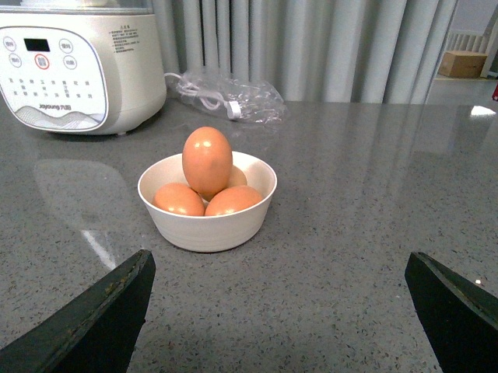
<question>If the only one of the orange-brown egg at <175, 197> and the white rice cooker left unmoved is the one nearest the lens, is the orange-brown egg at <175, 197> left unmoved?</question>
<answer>Yes</answer>
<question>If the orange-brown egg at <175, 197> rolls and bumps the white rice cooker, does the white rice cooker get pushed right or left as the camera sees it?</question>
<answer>Left</answer>
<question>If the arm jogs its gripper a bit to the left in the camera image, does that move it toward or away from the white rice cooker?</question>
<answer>Toward</answer>
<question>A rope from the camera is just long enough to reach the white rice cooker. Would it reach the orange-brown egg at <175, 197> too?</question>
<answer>Yes</answer>
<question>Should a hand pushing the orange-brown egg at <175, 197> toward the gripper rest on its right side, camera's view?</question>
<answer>No</answer>
